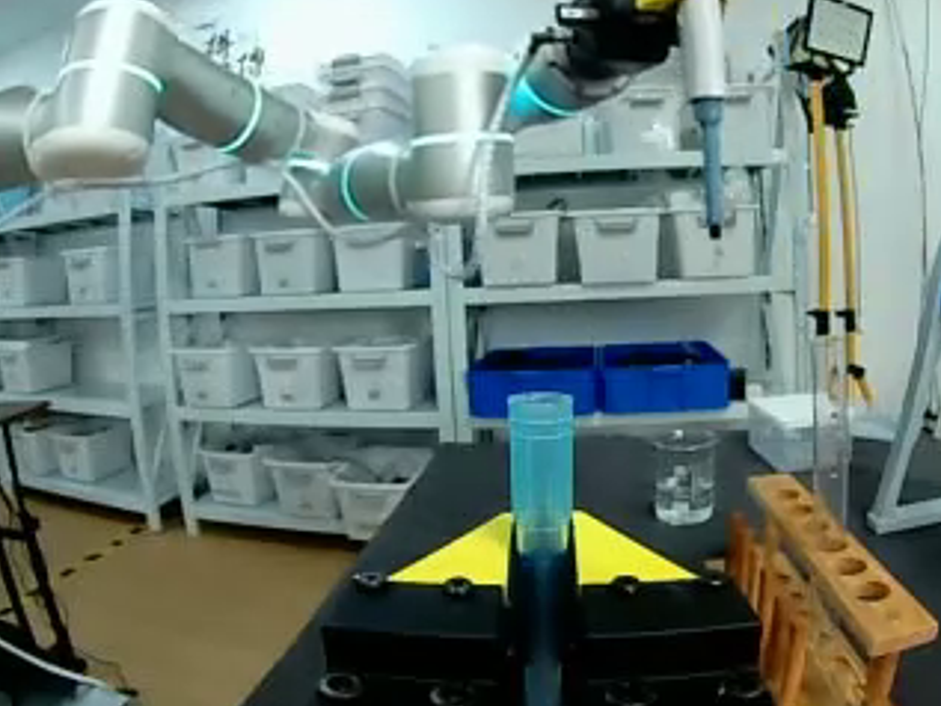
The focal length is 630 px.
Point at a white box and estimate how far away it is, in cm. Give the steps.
Position in the image: (615, 238)
Opposite edges: (577, 246), (657, 246)
Size in pixels = 657 - 577 = 80 px
Actual size ~ 25.1 cm
Depth = focal length * actual size / size in pixels = 630 * 25.1 / 80 = 197.7 cm
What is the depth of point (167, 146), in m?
2.145
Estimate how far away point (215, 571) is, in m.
1.854
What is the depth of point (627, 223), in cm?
192.1
